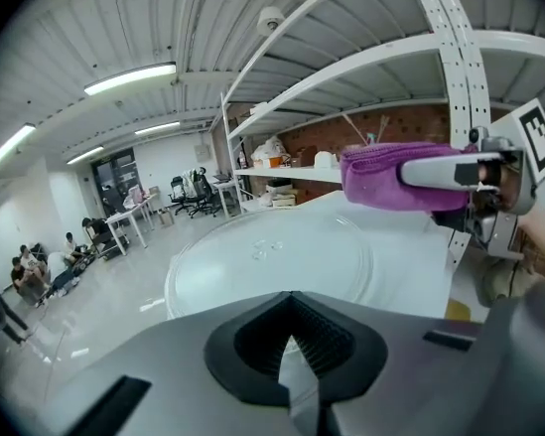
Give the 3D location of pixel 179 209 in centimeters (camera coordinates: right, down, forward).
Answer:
(-302.6, -29.1, 450.8)

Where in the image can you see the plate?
(269, 260)

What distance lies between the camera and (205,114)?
3.79m

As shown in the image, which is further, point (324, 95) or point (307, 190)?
point (307, 190)

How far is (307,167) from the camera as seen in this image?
2.608ft

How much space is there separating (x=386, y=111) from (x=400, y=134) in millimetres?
190

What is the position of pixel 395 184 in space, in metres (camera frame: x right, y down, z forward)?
(0.120, -0.034, 0.117)

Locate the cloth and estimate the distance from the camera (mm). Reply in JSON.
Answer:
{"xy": [372, 183], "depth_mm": 122}

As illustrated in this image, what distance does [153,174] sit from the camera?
4575 mm

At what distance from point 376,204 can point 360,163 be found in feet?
0.16

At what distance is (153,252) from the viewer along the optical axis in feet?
7.79

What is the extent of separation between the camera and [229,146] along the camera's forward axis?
1700 millimetres

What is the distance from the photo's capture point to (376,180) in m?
0.12

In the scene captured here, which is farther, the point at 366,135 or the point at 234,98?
the point at 234,98

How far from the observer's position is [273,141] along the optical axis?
1.54 meters

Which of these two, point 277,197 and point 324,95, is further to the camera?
point 277,197

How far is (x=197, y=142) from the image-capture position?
15.935ft

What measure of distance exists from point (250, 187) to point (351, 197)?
2.71m

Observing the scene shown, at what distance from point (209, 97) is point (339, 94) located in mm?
3975
